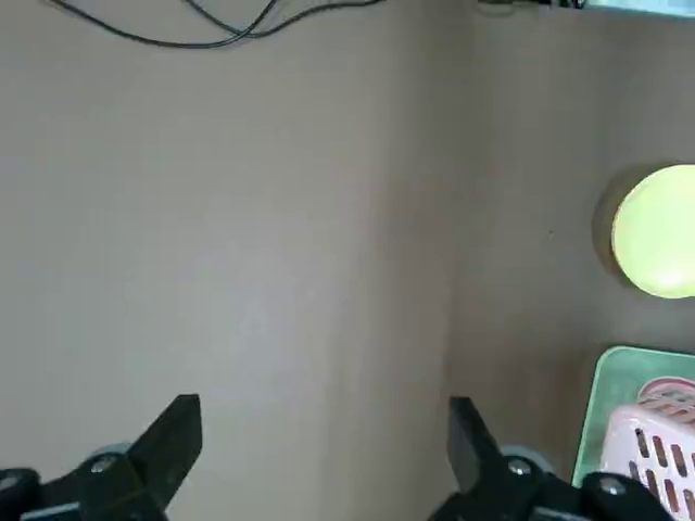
How far from the camera would you say point (464, 312) is? No need to be exact.
About 61 cm.

Need depth of point (150, 294) from the camera. No need to be exact.
About 60 cm.

Is point (388, 281) more distant from the camera than 30 cm? (Y/N)
Y.

